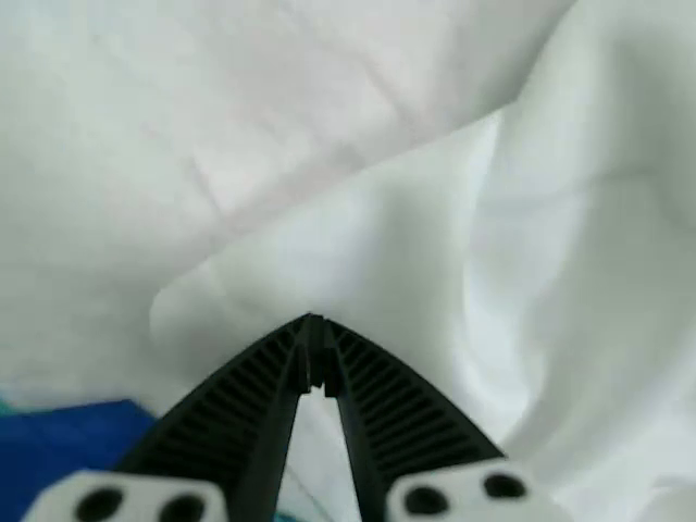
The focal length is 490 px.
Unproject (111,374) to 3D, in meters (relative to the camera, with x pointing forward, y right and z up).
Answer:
(0.137, -0.065, -0.032)

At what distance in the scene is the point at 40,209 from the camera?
0.380 ft

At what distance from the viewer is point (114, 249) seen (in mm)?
121

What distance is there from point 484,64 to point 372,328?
7.0 centimetres

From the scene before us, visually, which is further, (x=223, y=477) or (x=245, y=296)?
(x=245, y=296)

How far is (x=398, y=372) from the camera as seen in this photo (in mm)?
107

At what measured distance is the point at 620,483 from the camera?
161 mm

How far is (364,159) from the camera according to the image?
11.3 centimetres

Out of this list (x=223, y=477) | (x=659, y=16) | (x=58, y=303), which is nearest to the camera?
(x=223, y=477)

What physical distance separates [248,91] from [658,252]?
0.357ft

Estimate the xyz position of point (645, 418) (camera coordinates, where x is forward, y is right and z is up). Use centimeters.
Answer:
(14.7, 8.9, -4.7)

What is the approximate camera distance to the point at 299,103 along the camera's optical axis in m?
0.108

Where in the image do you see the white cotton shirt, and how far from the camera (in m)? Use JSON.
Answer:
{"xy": [436, 216], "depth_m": 0.118}

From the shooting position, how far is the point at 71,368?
13.5 centimetres

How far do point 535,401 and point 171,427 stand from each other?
4.09 inches

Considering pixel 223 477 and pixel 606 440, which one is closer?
pixel 223 477

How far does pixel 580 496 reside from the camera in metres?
0.162

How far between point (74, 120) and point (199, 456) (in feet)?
0.251
